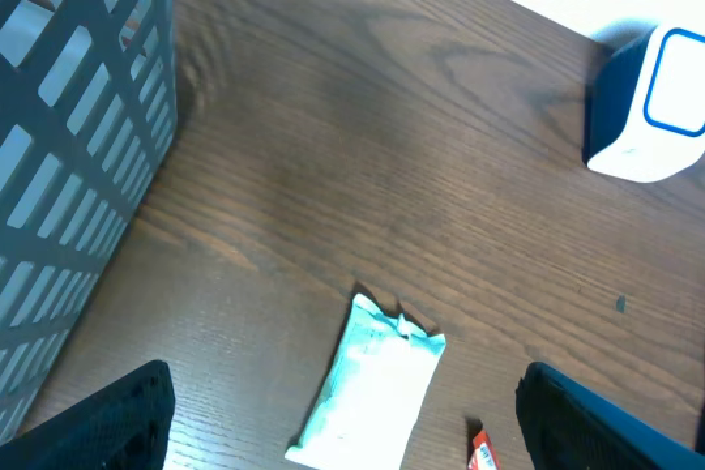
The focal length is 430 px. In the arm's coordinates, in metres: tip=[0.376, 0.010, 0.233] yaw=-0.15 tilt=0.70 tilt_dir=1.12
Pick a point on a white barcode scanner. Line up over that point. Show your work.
White barcode scanner: at (657, 85)
Spot straight below the gripper: (261, 342)
Gap right in the image ~ 0.323 m
Gap up in the image ~ 0.222 m
Image right, in the arm's axes = (cos(yaw), sin(yaw)) = (cos(-0.15), sin(-0.15)) = (0.989, -0.149)
Image up, in the arm's axes = (-sin(yaw), cos(yaw)) = (0.149, 0.989)
Move = gap right * image right + gap up * image up = 0.323 * (0.989, -0.149) + 0.222 * (0.149, 0.989) = (0.353, 0.171) m
Target = tip + move = (0.376, 0.010) + (0.353, 0.171) = (0.729, 0.181) m
Distance to move = sqrt(0.353**2 + 0.171**2) = 0.392 m
Already lined up (within 0.02 m)? 0.392 >= 0.02, so no
